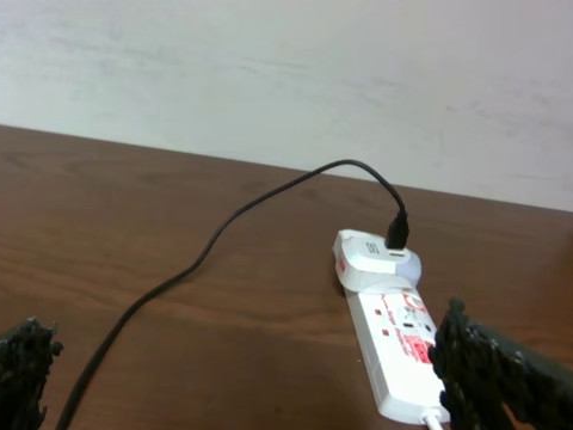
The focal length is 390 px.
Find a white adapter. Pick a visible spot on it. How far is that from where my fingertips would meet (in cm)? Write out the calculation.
Where the fingertips would meet: pixel (231, 355), depth ~ 9.5 cm
White adapter: pixel (377, 270), depth ~ 33.1 cm
Ahead = object depth - fingertip depth = 33.1 - 9.5 = 23.6 cm
Right of the fingertips ~ 12.5 cm
Down from the fingertips ~ 1.4 cm
Straight-line distance = sqrt(ahead**2 + right**2 + down**2) = sqrt(23.6**2 + 12.5**2 + 1.4**2) = 26.7 cm
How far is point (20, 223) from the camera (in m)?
0.407
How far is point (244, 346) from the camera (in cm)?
30.3
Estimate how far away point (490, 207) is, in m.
0.576
